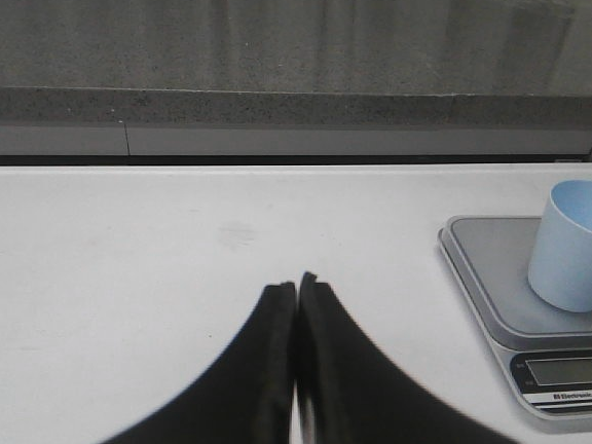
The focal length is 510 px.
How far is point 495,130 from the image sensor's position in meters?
0.599

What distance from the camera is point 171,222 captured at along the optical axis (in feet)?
1.611

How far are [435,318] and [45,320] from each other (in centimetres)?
30.6

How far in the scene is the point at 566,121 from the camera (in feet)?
1.945

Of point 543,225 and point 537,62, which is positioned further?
point 537,62

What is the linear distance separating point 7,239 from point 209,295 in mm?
191

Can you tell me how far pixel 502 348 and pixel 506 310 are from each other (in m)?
0.028

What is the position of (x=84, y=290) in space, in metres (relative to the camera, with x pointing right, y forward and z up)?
(-0.171, 0.415, -0.055)

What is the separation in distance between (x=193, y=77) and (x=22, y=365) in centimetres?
32.3

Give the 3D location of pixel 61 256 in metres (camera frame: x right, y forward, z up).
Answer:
(-0.203, 0.443, -0.030)

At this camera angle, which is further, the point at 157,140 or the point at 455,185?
the point at 455,185

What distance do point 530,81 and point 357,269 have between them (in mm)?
338

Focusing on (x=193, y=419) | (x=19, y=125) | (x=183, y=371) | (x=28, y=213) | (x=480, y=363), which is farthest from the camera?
(x=19, y=125)

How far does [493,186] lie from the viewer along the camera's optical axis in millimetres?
595

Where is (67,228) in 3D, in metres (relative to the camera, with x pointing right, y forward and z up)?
(-0.211, 0.471, -0.006)

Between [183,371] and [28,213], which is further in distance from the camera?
[28,213]

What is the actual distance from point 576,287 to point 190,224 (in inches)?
13.05

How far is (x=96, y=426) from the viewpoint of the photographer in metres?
0.326

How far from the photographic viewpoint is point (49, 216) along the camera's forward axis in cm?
48.3

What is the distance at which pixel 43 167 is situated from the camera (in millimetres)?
546

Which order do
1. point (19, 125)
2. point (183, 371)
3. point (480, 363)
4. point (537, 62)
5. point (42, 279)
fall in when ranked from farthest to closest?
point (537, 62) > point (19, 125) > point (42, 279) > point (480, 363) > point (183, 371)

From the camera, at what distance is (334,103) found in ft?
1.777

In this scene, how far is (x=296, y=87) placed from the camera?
54.0 centimetres
